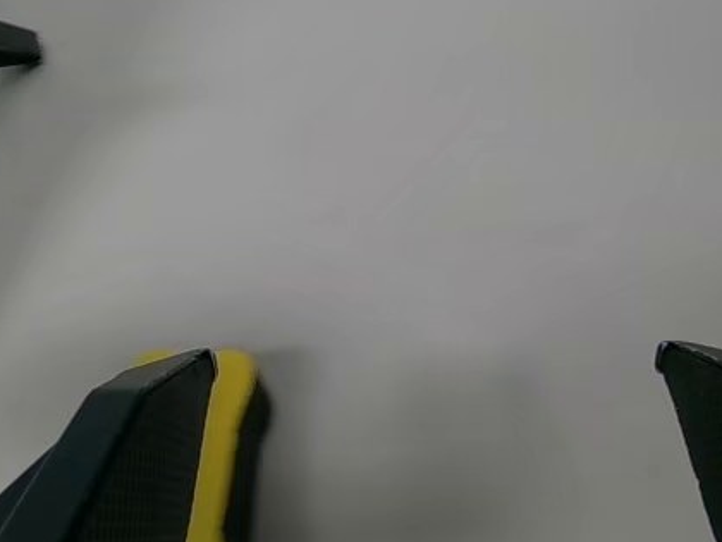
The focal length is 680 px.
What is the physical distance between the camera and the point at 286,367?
0.614ft

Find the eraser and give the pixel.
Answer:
(210, 494)

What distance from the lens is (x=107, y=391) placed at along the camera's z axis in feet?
0.248

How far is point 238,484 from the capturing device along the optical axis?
0.527 feet

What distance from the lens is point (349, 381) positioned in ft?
0.596

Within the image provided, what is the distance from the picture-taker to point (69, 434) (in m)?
0.069

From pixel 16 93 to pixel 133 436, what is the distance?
222 mm

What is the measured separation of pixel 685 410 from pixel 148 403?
7.4cm

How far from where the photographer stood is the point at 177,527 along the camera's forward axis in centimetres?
8.3

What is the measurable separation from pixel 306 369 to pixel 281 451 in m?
0.024

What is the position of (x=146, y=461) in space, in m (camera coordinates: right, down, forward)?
(-0.023, 0.021, 0.073)

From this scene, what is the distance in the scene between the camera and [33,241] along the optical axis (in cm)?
21.4

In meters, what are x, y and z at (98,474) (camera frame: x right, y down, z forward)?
(-0.025, 0.019, 0.064)

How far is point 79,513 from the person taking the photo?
0.196ft
